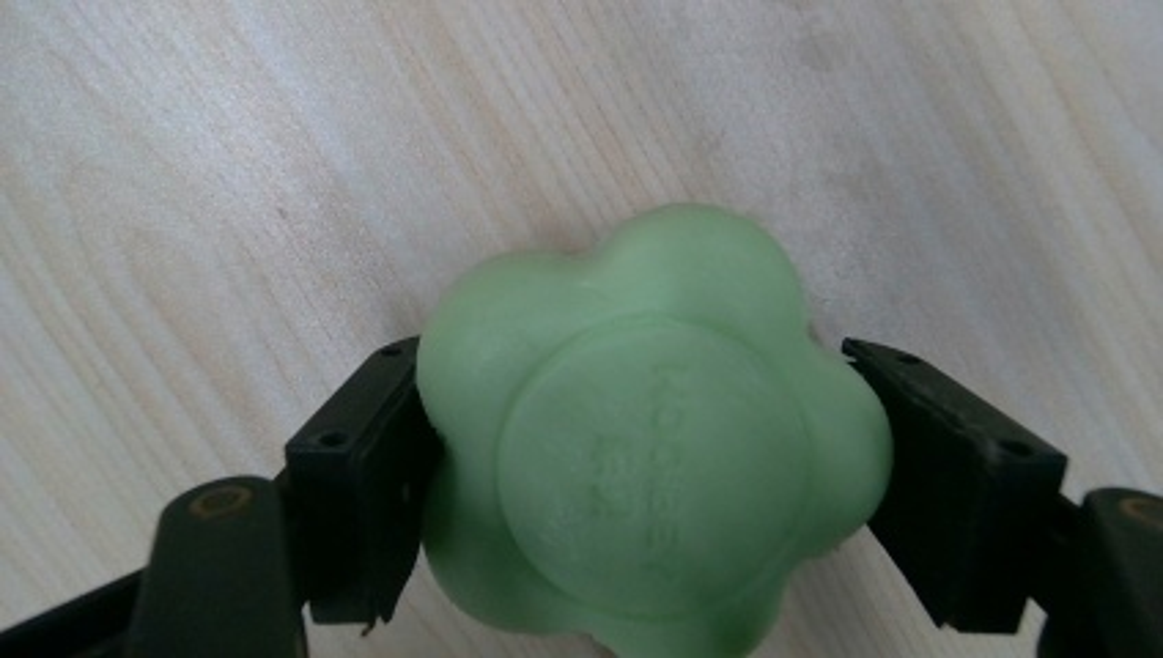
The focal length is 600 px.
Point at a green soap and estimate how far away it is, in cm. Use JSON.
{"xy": [667, 461], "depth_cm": 6.1}
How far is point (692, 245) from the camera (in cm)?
6.3
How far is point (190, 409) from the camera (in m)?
0.107
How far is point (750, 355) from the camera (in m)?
0.061
